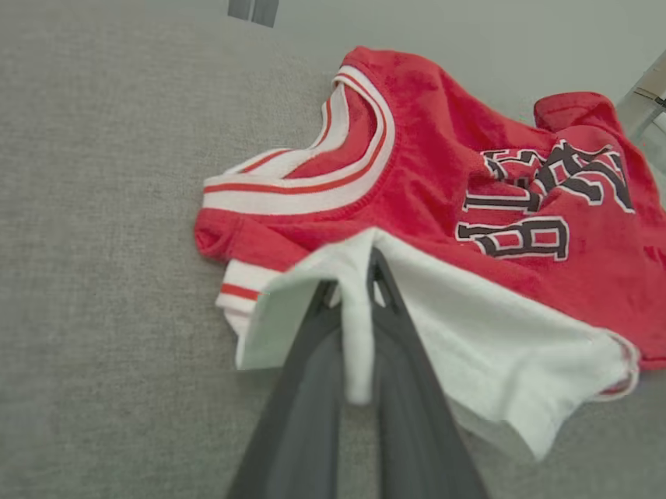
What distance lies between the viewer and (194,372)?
13.1 cm

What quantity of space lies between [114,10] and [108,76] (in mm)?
94

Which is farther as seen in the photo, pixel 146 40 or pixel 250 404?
pixel 146 40

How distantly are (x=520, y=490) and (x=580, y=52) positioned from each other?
3.314ft

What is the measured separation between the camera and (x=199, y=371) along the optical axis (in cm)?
13.2

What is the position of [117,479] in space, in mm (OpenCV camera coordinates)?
(-62, 66, 109)

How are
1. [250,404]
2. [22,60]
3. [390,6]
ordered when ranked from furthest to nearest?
1. [390,6]
2. [22,60]
3. [250,404]

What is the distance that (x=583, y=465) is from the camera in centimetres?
16.8

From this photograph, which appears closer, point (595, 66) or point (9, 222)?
point (9, 222)

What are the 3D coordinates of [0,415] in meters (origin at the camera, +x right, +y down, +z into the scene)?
(-0.094, 0.047, 0.107)

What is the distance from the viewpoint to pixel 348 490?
0.13 metres

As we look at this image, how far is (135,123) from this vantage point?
0.19 m

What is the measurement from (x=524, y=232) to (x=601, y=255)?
2.60 inches

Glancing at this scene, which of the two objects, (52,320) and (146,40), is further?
(146,40)

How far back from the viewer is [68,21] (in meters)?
0.23

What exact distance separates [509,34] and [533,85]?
0.17 m

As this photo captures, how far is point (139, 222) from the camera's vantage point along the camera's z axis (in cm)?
15.5

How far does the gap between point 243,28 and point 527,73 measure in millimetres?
782

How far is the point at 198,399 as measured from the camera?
127mm

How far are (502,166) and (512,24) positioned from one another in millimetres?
716

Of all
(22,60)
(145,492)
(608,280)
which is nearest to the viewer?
(145,492)

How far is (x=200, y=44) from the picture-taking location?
10.33 inches

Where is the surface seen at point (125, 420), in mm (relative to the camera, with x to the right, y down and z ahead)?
(-63, 52, 117)
